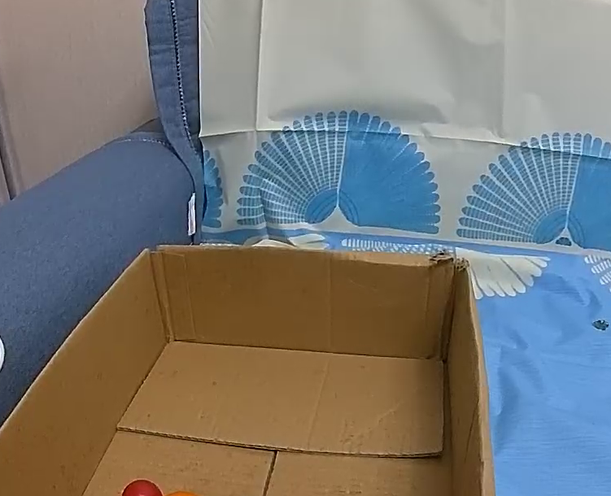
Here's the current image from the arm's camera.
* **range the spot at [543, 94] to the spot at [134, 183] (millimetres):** 511
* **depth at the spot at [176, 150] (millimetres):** 811
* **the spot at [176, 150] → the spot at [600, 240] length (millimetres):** 577
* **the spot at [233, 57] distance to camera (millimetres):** 783
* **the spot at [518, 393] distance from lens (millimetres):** 523
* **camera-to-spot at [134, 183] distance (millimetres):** 703
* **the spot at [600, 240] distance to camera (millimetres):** 744
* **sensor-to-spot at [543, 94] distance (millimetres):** 721
